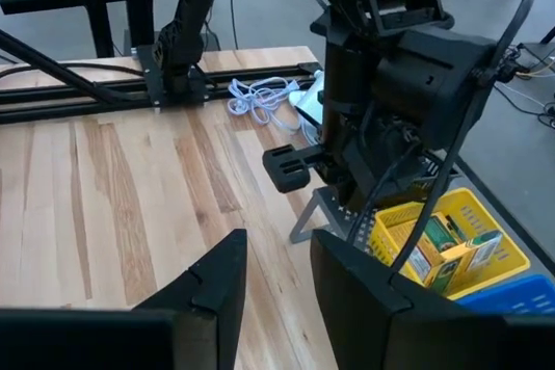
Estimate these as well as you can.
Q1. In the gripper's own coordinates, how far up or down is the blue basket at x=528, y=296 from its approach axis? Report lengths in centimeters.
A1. 19.1 down

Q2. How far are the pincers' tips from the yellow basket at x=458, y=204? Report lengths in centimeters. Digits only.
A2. 42.3

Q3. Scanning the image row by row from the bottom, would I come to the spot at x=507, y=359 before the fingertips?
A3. yes

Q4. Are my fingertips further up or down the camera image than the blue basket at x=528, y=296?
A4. up

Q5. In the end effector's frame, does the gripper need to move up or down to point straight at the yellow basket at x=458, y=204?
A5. down

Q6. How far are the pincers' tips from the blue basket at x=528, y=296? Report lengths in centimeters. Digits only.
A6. 41.2

